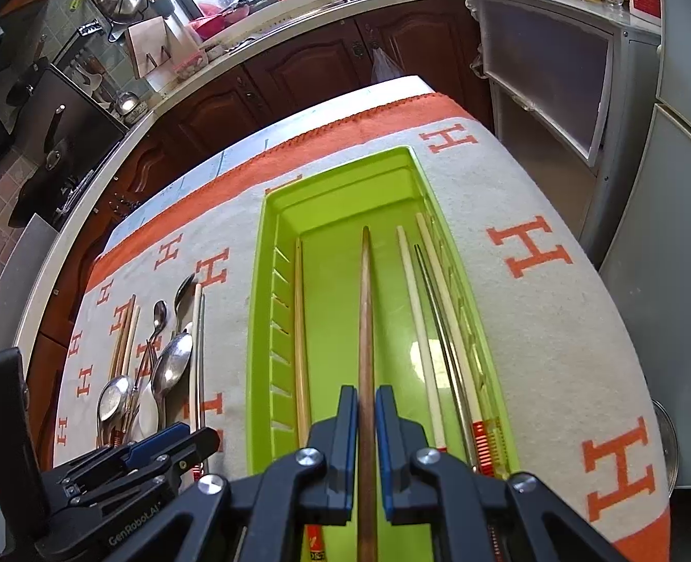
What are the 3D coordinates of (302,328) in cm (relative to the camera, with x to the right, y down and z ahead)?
(-2.9, 3.1, 20.6)

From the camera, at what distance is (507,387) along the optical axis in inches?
5.66

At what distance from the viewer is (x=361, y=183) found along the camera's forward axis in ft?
0.766

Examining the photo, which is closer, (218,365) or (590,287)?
(590,287)

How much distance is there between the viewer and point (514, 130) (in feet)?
2.728

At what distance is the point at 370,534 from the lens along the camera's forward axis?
0.077 metres

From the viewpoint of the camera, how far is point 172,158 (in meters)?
0.918

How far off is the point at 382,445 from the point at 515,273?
14.6cm

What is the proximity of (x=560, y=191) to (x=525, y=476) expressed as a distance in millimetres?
863

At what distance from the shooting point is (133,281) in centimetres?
36.5

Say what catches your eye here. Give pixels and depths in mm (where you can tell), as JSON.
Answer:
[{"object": "green tray", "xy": [281, 247], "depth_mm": 230}, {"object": "brown wooden chopstick", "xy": [366, 309]}]

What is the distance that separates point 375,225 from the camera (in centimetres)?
23.8

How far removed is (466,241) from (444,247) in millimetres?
44

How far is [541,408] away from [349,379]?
0.362 ft

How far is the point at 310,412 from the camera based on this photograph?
0.175 metres

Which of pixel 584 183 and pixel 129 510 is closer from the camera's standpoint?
pixel 129 510

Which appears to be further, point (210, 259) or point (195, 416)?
point (210, 259)

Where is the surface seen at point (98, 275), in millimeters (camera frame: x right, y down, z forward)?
(-460, -25, 452)
